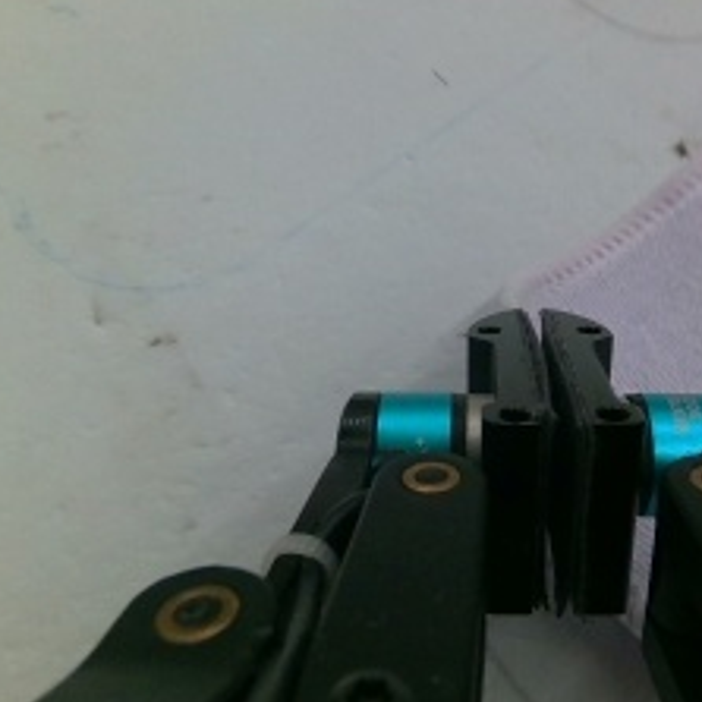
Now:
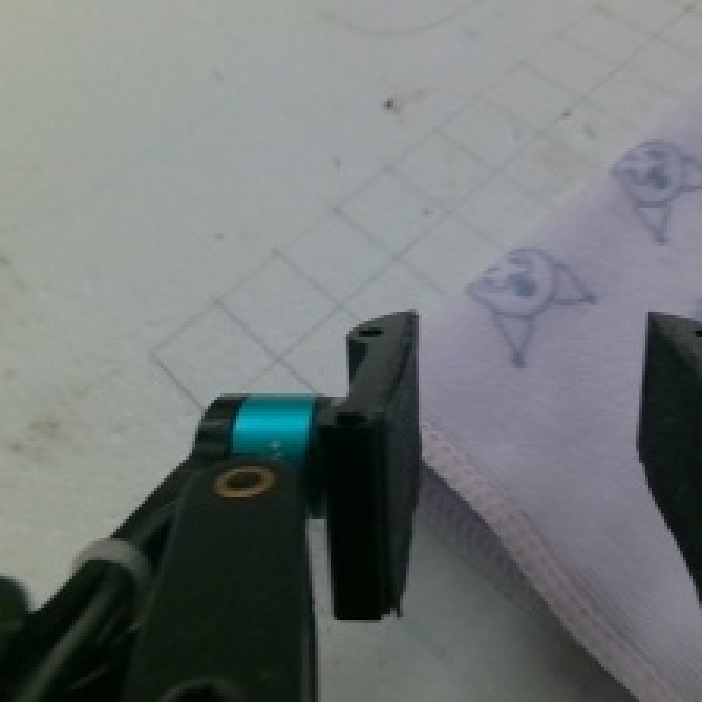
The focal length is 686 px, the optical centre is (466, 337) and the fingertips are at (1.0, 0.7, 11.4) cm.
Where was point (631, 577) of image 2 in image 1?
out of view
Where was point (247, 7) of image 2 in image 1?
out of view
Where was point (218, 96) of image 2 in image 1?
[445, 111]
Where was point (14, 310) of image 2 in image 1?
[188, 420]
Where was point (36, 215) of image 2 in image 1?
[210, 271]
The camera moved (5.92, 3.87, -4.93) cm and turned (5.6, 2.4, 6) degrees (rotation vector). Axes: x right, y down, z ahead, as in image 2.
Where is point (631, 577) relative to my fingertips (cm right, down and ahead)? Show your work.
Match in image 1: out of view, so can't triangulate
Depth by eye ~ 11.8 cm
Right of the camera = (x - centre x) * depth / focal length = (631 - 466) * 11.8 / 686 = 2.8 cm
Down from the camera = (y - centre y) * depth / focal length = (577 - 337) * 11.8 / 686 = 4.1 cm
Offset = (right, down, depth) - fingertips = (2.8, 4.1, 11.8) - (1.0, 0.7, 11.4) = (1.8, 3.4, 0.4) cm
Between the fingers? no
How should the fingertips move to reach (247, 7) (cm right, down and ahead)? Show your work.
Match in image 1: out of view, so can't triangulate
Depth by eye ~ 22.9 cm
Right of the camera = (x - centre x) * depth / focal length = (247 - 466) * 22.9 / 686 = -7.3 cm
Down from the camera = (y - centre y) * depth / focal length = (7 - 337) * 22.9 / 686 = -11.0 cm
Offset = (right, down, depth) - fingertips = (-7.3, -11.0, 22.9) - (1.0, 0.7, 11.4) = (-8.3, -11.7, 11.5) cm
Between the fingers? no
